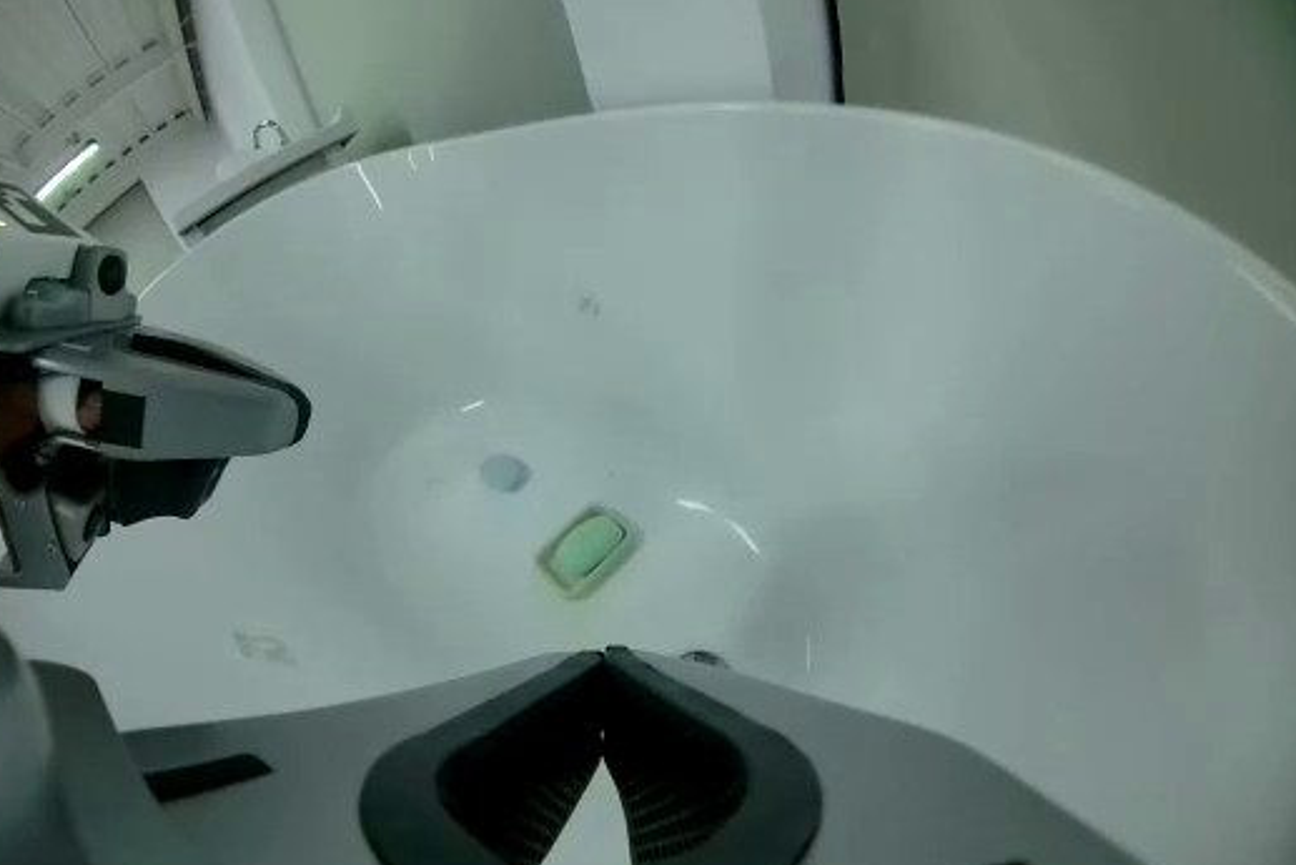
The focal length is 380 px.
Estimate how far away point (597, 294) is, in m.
0.43
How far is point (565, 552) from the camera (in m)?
0.46
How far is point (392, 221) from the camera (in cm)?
53.3
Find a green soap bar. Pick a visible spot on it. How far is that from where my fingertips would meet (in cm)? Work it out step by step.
Where the fingertips would meet: at (580, 638), depth: about 10.7 cm
Green soap bar: at (590, 542), depth: about 45.5 cm
Forward = object depth - fingertip depth = 45.5 - 10.7 = 34.8 cm
Right of the fingertips: about -0.9 cm
Down from the fingertips: about 4.7 cm
Total distance = sqrt(forward^2 + right^2 + down^2) = sqrt(34.8^2 + (-0.9)^2 + 4.7^2) = 35.1 cm
